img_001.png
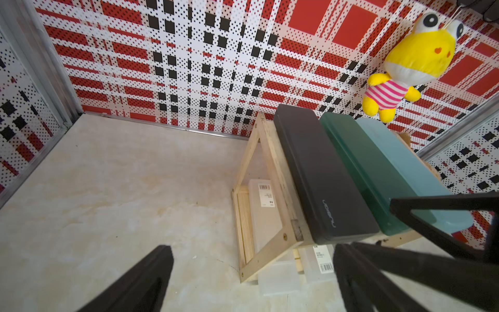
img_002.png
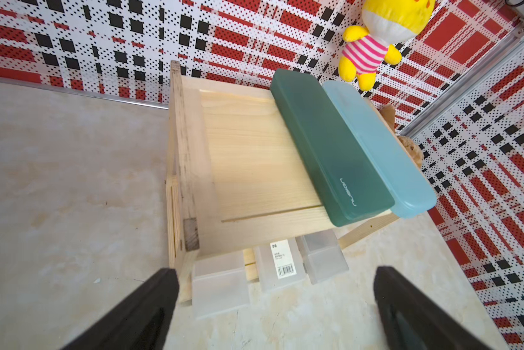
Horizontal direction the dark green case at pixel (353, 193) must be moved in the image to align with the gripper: left.
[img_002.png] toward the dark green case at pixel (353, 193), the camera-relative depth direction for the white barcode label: closer
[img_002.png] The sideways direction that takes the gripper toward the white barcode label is right.
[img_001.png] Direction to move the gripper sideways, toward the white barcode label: right.
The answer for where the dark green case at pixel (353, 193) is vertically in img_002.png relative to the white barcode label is up.
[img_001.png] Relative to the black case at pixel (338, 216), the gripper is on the left.
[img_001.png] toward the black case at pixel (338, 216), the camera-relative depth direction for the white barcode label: closer
